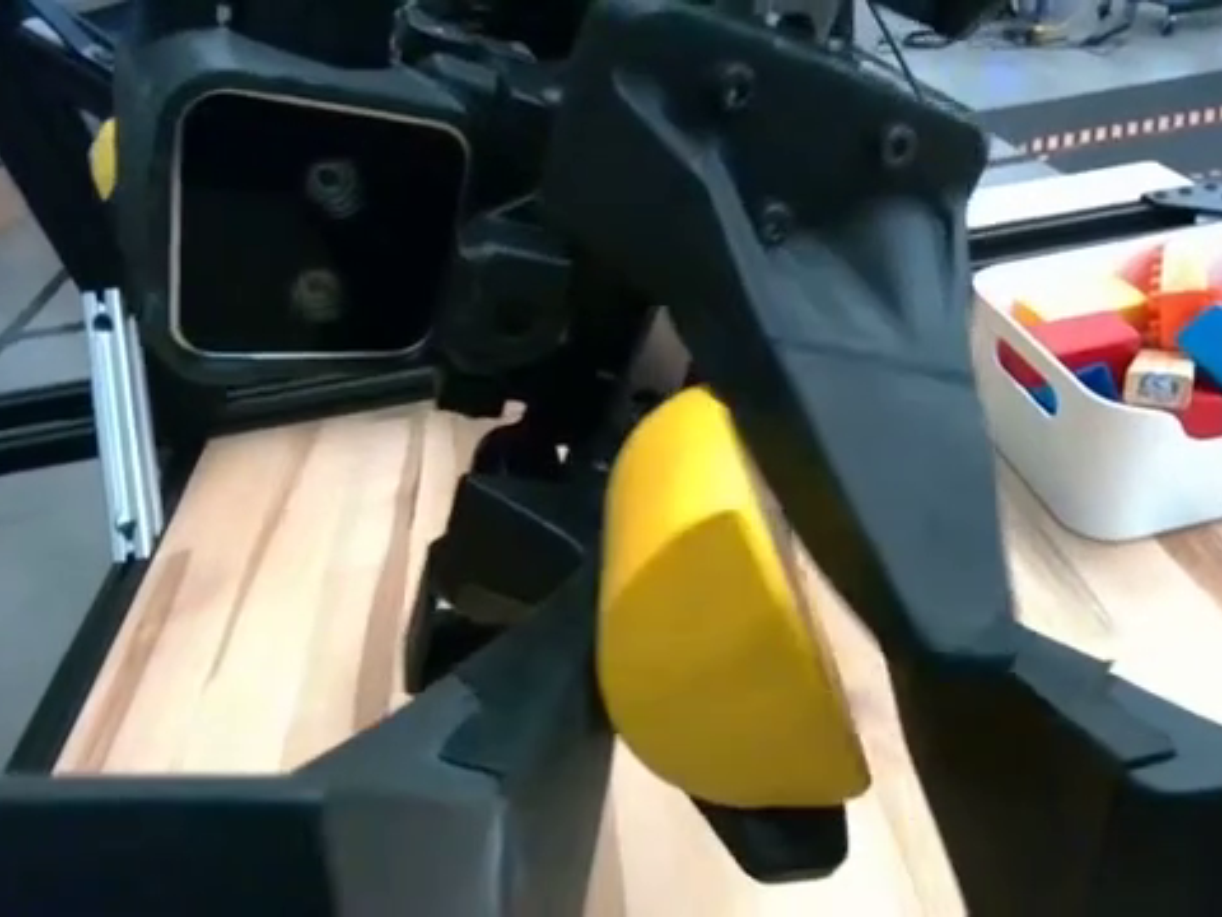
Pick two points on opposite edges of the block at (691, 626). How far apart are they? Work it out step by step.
Real span ≈ 2.1 cm
Edge pixels: (596, 667), (795, 583)
Span in the image = √((795 − 596)² + (667 − 583)²) = 216 px
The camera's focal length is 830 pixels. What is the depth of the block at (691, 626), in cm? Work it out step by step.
Depth = focal length × real span ÷ span in the image = 830 × 2.1 ÷ 216 = 8.1 cm
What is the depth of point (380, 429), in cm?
52.0
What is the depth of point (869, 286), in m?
0.106
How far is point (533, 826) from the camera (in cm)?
6.9
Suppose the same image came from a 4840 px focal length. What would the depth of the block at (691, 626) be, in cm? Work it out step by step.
Depth = focal length × real span ÷ span in the image = 4840 × 2.1 ÷ 216 = 47.1 cm
